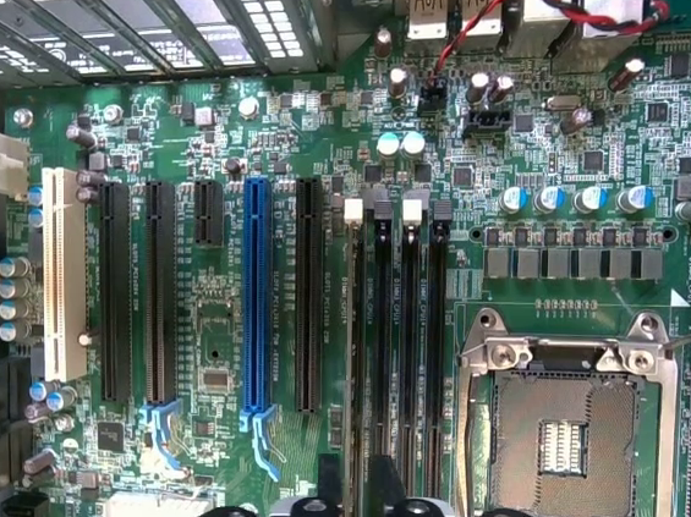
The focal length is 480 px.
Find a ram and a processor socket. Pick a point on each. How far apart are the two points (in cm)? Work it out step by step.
Ram: at (355, 355), depth: about 18.7 cm
Processor socket: at (563, 445), depth: about 17.9 cm
Difference across the image: about 8.4 cm
Depth difference = 18.7 - 17.9 = 0.8 cm
Distance = sqrt(difference across the image^2 + depth difference^2) = sqrt(8.4^2 + 0.8^2) = 8.4 cm
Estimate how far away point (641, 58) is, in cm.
17.0
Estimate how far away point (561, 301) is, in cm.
17.8
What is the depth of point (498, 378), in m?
0.180
